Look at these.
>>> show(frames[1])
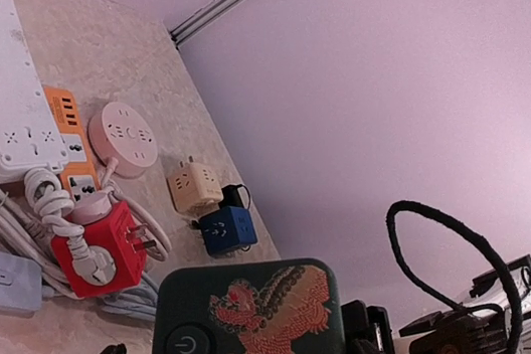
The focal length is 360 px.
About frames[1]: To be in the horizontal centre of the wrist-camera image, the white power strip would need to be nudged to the right.
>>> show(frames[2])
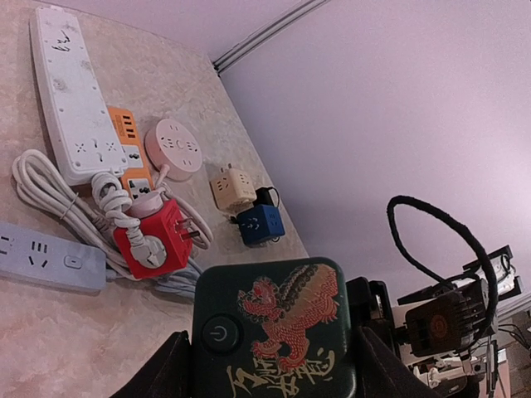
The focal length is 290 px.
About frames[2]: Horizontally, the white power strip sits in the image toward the left.
